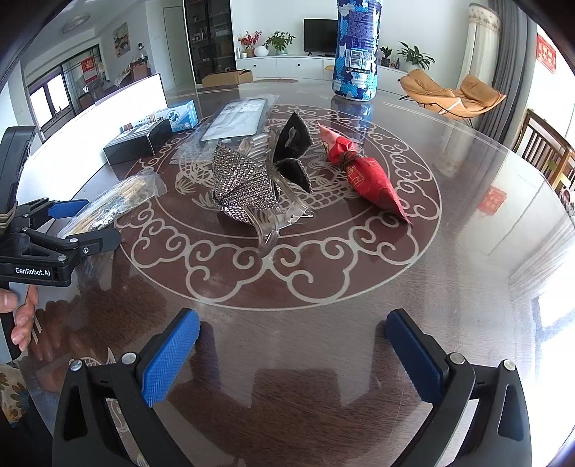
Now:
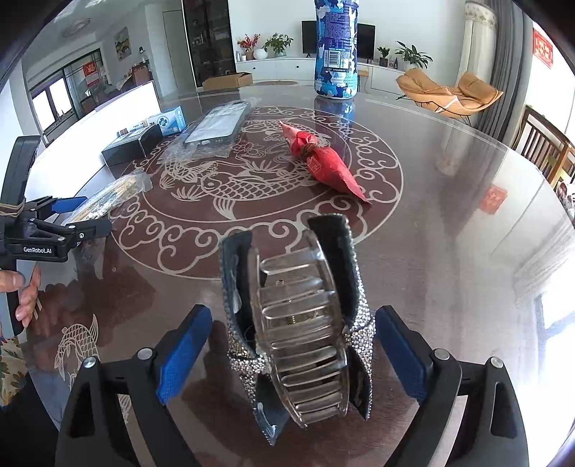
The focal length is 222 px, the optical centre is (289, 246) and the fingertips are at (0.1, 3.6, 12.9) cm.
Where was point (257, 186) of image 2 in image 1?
[297, 196]
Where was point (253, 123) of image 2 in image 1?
[275, 122]
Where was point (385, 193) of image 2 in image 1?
[428, 208]
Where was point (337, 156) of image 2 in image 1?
[381, 169]
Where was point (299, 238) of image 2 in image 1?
[355, 260]
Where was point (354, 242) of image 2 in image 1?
[409, 263]
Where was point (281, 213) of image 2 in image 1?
[331, 229]
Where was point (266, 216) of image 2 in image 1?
[314, 233]
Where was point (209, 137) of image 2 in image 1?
[229, 135]
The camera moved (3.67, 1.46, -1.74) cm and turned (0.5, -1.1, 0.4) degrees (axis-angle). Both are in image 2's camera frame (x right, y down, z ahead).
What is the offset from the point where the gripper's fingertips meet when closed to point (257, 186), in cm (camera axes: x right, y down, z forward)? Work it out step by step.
Match in image 1: (297, 196)
Lens distortion: small
Without the rotation = (297, 196) rotated by (-0.5, 1.1, -0.4) degrees = (301, 198)
Shift in x = 301 - 257 = 44 px
Pixels from centre = 301 - 289 = 12 px
Depth = (focal length · move right - pixels from centre · move ahead) / shift = (222 · 3.67 - 12 · (-1.74)) / 44 = (814.74 - (-20.88)) / 44 = 835.62 / 44 = 19.0 cm
Right of the camera ≈ -2.8 cm
Down from the camera ≈ -5.3 cm
Offset = (right, down, depth) - fingertips = (-2.8, -5.3, 19.0) - (0.1, 3.6, 12.9) = (-2.9, -8.9, 6.1) cm
Is that point where the fingertips would close? no
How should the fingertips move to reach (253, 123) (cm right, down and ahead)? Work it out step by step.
Match in image 1: (275, 122)
Lens distortion: too large to triangulate
Depth by eye ≈ 27.7 cm
Right of the camera ≈ -5.1 cm
Down from the camera ≈ -17.4 cm
Offset = (right, down, depth) - fingertips = (-5.1, -17.4, 27.7) - (0.1, 3.6, 12.9) = (-5.2, -21.0, 14.8) cm
Is that point where the fingertips would close? no
